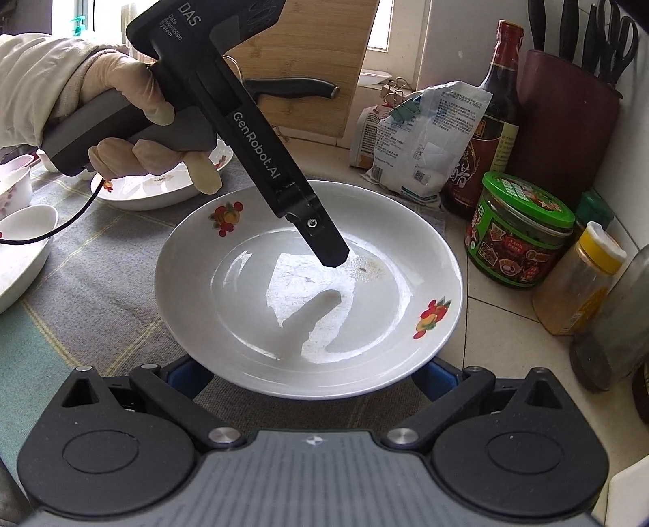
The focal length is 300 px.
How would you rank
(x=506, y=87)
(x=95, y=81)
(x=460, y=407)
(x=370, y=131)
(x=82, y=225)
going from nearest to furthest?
1. (x=460, y=407)
2. (x=95, y=81)
3. (x=506, y=87)
4. (x=82, y=225)
5. (x=370, y=131)

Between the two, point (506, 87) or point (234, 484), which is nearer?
point (234, 484)

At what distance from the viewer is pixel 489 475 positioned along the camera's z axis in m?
0.038

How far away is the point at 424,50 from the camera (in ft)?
0.998

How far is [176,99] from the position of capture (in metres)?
0.129

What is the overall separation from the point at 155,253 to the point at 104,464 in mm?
232

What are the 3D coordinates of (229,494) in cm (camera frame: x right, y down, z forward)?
(-1.4, 3.5, 3.8)

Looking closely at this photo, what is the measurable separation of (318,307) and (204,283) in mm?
66

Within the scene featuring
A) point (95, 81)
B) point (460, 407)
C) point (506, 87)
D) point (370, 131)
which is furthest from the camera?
point (370, 131)

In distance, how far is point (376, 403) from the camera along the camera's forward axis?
0.161 m

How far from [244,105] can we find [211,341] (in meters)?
0.104

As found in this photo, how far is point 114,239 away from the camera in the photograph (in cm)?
25.0

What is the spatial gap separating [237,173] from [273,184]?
25.4 cm

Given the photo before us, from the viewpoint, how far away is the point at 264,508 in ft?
0.117

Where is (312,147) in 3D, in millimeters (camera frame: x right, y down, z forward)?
(-3, -203, 437)

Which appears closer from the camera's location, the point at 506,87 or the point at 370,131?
the point at 506,87

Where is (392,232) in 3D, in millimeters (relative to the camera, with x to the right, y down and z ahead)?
(52, -31, 195)

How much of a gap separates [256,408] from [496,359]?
170mm

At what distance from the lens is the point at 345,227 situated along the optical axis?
21.1 centimetres

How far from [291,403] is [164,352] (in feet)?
0.287

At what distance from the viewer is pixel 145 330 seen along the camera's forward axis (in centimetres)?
18.3

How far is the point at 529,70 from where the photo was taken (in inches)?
7.95

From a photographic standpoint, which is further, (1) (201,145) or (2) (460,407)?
(1) (201,145)
